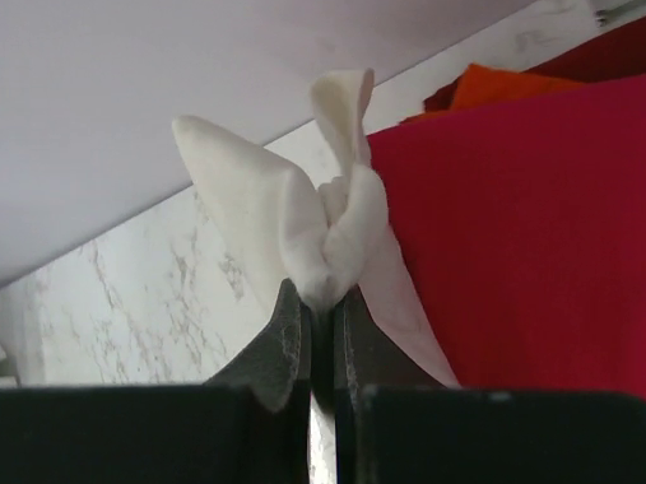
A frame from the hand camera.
I'm wondering how far the point at (144, 245) is from the point at (633, 284). In centimeters, please. Roughly is fine. Reply in plain English.
Around 52 cm, point to point.
Estimate the distance between the camera and the point at (144, 245). In centimeters, please. Roughly is fine. Reply in plain English.
60 cm.
What distance is the point at (540, 372) from the camera at? In centimeters, please. Roughly is fine. Reply in plain English.
25 cm, roughly.
What depth would a depth sensor at the camera report for the point at (187, 10)? In centimeters, please. Roughly is fine. Reply in plain English.
Roughly 28 cm.
